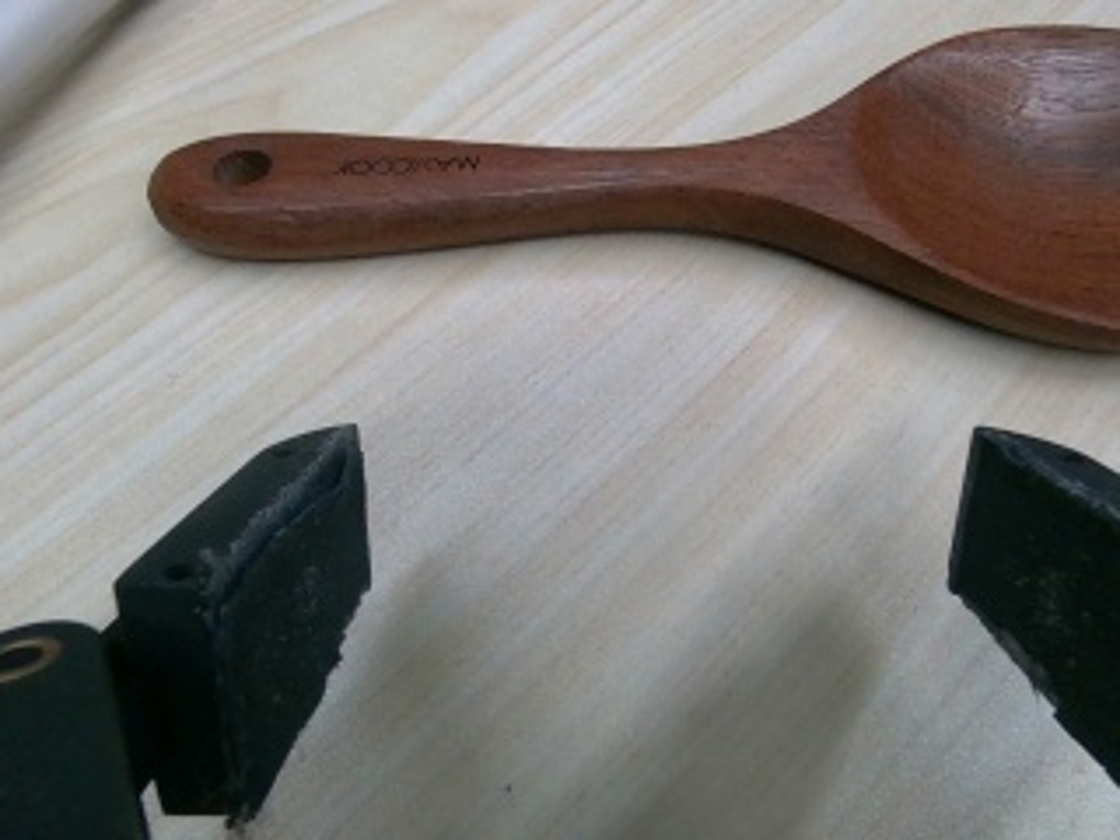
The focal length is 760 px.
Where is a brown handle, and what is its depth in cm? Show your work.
Pixel: (264, 197)
Opposite edges: (152, 196), (722, 196)
Size in pixels = 722 − 152 = 570 px
Actual size ≈ 10.2 cm
Distance = focal length × actual size / size in pixels = 760 × 10.2 / 570 = 13.6 cm
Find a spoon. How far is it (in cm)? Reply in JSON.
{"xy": [1062, 180], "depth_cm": 15.2}
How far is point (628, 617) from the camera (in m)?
0.116
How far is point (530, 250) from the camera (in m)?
0.145
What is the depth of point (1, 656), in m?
0.061
